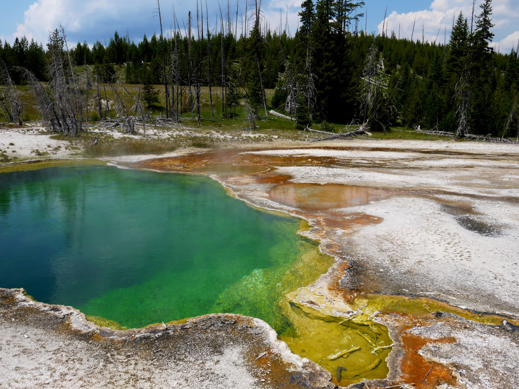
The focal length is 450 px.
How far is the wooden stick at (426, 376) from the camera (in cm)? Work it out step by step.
Edge pixels: (433, 365), (419, 385)
True size ≈ 19.9 cm
Size in the image = √((433 - 419)² + (385 - 365)²) = 24 px
Distance = focal length · true size / size in the image = 450 · 19.9 / 24 = 373.1 cm
